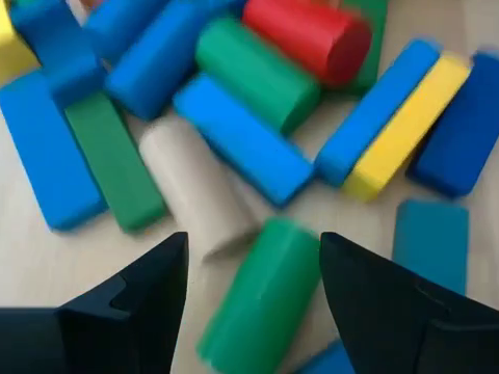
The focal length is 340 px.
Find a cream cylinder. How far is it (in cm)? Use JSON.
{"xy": [207, 206], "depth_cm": 13.8}
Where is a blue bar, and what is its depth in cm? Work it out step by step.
Location: (267, 160)
Opposite edges: (187, 86), (300, 190)
Size in the image = √((300 - 187)² + (190 - 86)²) = 154 px
True size ≈ 7.6 cm
Depth = focal length · true size / size in the image = 340 · 7.6 / 154 = 16.8 cm
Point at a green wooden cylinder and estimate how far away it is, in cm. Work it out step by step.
Location: (263, 78)
Opposite edges: (237, 97), (275, 49)
Size in the image = √((275 - 237)² + (97 - 49)²) = 61 px
True size ≈ 2.8 cm
Depth = focal length · true size / size in the image = 340 · 2.8 / 61 = 15.6 cm
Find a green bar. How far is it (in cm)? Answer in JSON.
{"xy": [131, 192], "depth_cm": 15.6}
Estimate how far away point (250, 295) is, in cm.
12.7
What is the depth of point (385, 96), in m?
0.148
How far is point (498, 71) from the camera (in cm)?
15.7
